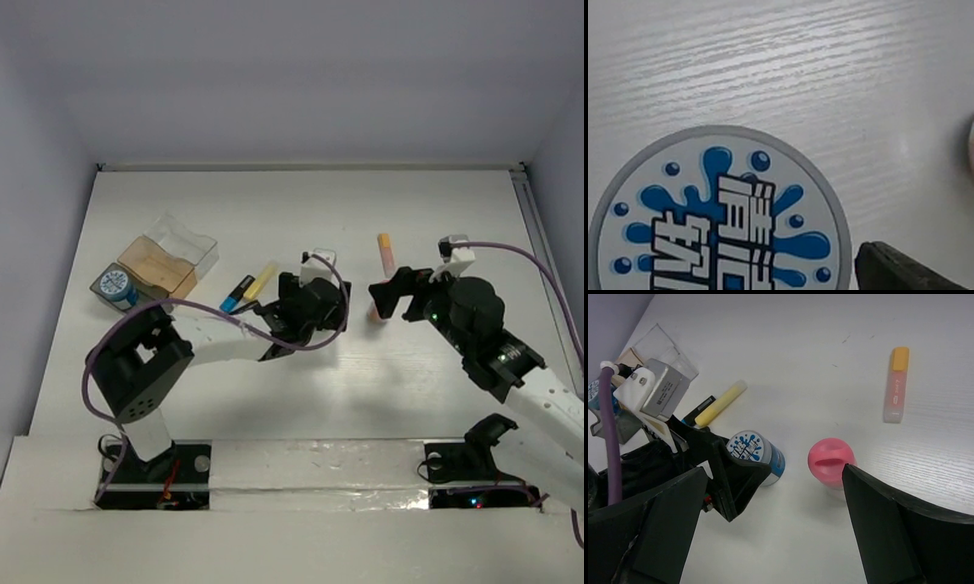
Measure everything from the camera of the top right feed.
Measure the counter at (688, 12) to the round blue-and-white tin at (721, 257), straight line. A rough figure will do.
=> 11 cm.
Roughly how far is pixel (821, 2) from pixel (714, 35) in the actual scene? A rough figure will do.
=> 4 cm.
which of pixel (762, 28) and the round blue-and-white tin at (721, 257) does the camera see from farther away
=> Pixel (762, 28).
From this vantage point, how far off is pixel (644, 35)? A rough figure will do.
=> 20 cm.
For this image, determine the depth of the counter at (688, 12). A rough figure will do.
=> 21 cm.
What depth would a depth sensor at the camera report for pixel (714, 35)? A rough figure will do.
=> 21 cm.
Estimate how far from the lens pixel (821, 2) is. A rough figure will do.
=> 22 cm.
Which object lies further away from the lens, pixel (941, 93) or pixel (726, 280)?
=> Pixel (941, 93).
